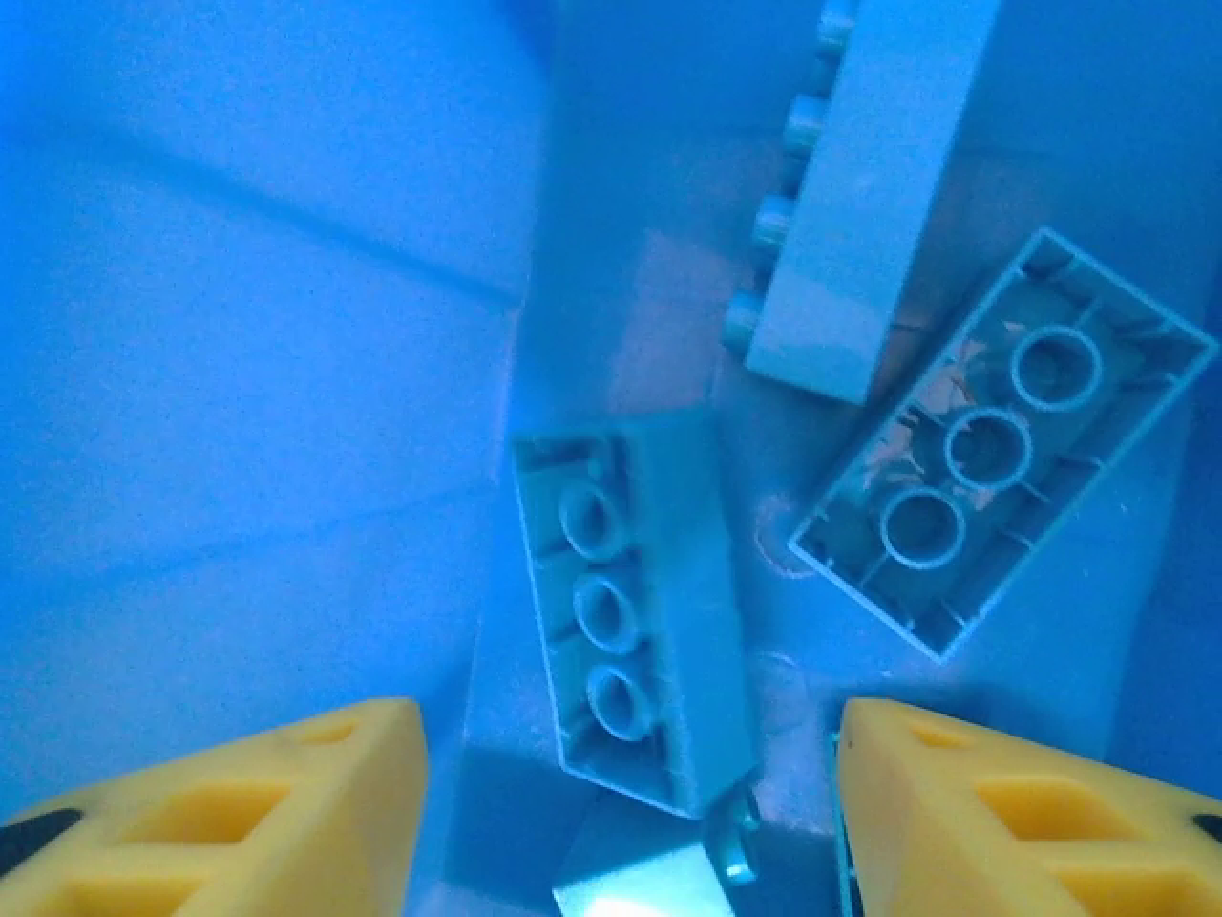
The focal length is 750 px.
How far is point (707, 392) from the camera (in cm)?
14.7
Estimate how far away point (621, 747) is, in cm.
13.6
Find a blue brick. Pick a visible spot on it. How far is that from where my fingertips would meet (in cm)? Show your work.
Where the fingertips would meet: at (630, 741), depth ≈ 9.3 cm
Blue brick: at (625, 533), depth ≈ 12.3 cm
Ahead = object depth - fingertip depth = 12.3 - 9.3 = 3.0 cm
Right of the fingertips ≈ 0.0 cm
Down from the fingertips ≈ -2.3 cm
Straight-line distance = √(ahead² + right² + down²) = √(3.0² + 0.0² + (-2.3)²) = 3.8 cm
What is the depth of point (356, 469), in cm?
11.6
